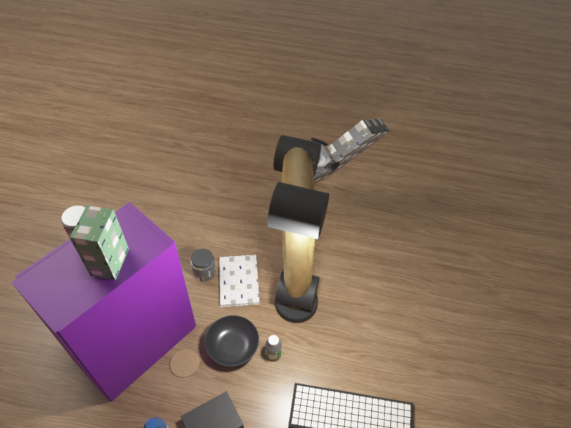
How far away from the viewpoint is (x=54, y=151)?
6.905ft

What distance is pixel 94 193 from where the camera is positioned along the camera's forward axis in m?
1.970

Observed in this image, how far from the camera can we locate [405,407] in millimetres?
1483

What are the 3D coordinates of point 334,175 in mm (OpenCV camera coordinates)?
(201, -160, 2068)

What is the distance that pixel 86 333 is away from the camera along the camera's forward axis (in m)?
1.188

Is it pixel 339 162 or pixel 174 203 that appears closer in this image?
pixel 339 162

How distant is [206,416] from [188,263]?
1.802 ft

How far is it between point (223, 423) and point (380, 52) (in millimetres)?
1977

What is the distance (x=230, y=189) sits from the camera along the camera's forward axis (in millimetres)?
2003

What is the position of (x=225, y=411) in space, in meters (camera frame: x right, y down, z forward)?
(-0.174, 0.570, 1.448)

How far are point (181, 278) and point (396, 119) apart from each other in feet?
4.429

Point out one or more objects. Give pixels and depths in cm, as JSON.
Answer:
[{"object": "jar", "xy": [203, 265], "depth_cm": 166.8}, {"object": "box", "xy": [352, 145], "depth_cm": 164.9}, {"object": "keyboard", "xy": [347, 412], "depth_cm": 147.0}]

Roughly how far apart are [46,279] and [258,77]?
156.6 cm

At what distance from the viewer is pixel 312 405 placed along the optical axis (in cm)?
147.9

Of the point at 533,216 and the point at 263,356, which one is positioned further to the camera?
the point at 533,216

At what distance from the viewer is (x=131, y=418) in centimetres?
145.9

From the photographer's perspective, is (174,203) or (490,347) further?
(174,203)

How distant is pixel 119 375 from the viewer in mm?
1431
